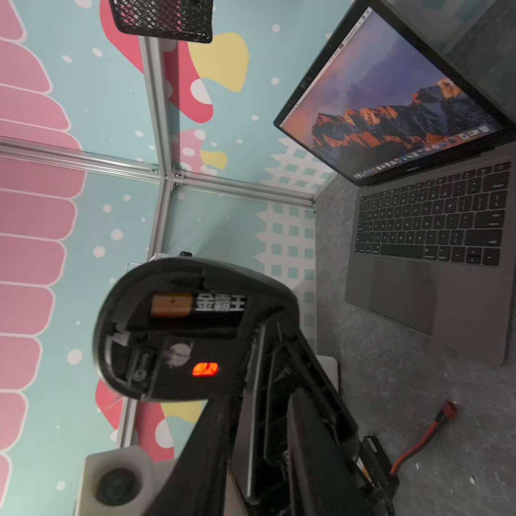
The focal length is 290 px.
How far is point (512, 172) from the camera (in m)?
0.294
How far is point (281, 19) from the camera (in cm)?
42.9
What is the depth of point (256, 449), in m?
0.138
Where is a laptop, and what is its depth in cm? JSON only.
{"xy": [384, 112], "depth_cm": 36.0}
